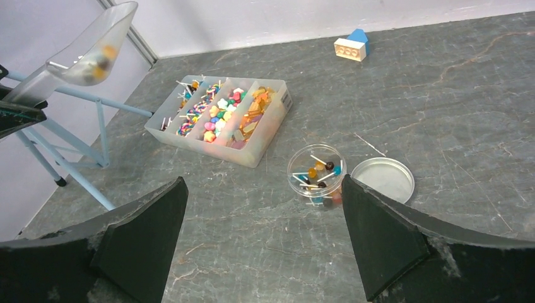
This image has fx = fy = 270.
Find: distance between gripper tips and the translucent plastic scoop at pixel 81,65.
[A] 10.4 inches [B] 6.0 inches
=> [A] 10.4 inches
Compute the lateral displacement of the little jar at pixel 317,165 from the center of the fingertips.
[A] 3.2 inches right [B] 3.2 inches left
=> [A] 3.2 inches right
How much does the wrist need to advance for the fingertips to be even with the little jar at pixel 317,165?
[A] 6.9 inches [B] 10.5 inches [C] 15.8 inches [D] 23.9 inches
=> [A] 6.9 inches
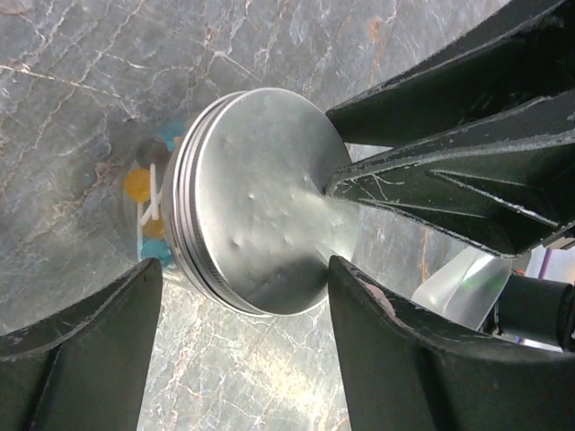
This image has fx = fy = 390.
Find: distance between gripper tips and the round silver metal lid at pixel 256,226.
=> 1.0 inches
